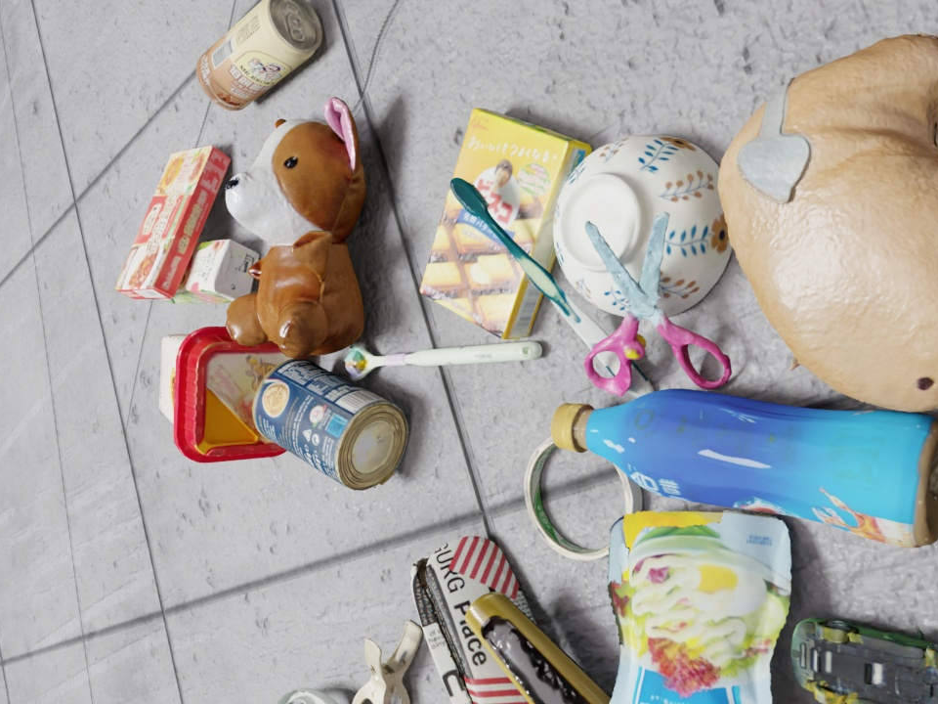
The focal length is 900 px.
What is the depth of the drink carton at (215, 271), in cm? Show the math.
Endpoints: (171, 301), (259, 254)
Real size: about 9.5 cm
Size in the image = sqrt((259 - 171)^2 + (301 - 254)^2) = 100 px
Depth = focal length * real size / size in the image = 900 * 9.5 / 100 = 85.5 cm
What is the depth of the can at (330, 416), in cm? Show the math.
Endpoints: (258, 387), (402, 458)
Real size: about 12.9 cm
Size in the image = sqrt((402 - 258)^2 + (458 - 387)^2) = 161 px
Depth = focal length * real size / size in the image = 900 * 12.9 / 161 = 72.1 cm
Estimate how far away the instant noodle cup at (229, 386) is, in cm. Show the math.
Endpoints: (223, 327), (223, 462)
Real size: about 12.1 cm
Size in the image = 462 - 327 = 135 px
Depth = focal length * real size / size in the image = 900 * 12.1 / 135 = 80.7 cm
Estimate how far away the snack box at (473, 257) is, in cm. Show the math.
Endpoints: (535, 124), (468, 321)
Real size: about 14.4 cm
Size in the image = sqrt((535 - 468)^2 + (321 - 124)^2) = 208 px
Depth = focal length * real size / size in the image = 900 * 14.4 / 208 = 62.3 cm
